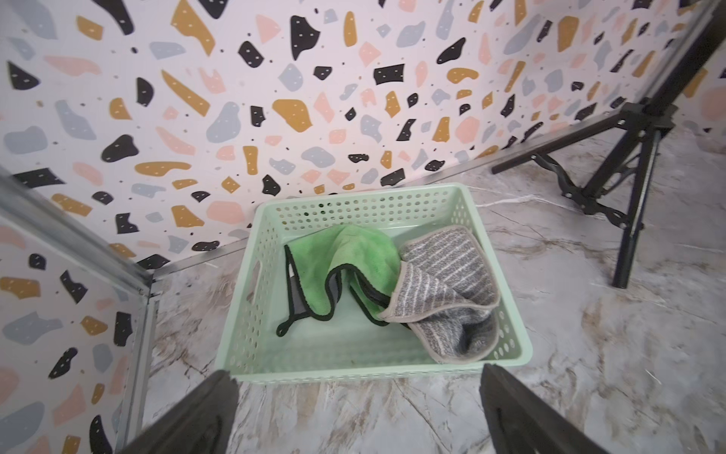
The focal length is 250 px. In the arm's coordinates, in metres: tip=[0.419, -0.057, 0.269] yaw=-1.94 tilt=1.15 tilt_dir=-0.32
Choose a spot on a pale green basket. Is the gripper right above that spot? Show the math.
Pale green basket: at (354, 197)
Going straight down, the gripper lands at: (380, 431)
Error right in the picture ≈ -0.025 m
Error up in the picture ≈ 0.278 m
Picture right, in the arm's axes = (cos(yaw), sin(yaw)) = (cos(-1.94), sin(-1.94)) = (-0.361, -0.933)
Picture up, in the arm's axes = (-sin(yaw), cos(yaw)) = (0.933, -0.361)
Move = error right × picture right + error up × picture up = -0.025 × (-0.361, -0.933) + 0.278 × (0.933, -0.361) = (0.268, -0.077) m
Goal = tip + move = (0.419, -0.057) + (0.268, -0.077) = (0.687, -0.134) m
Distance to move = √(0.268² + (-0.077)²) = 0.279 m
Lined up (within 0.02 m)? 0.279 ≥ 0.02, so no
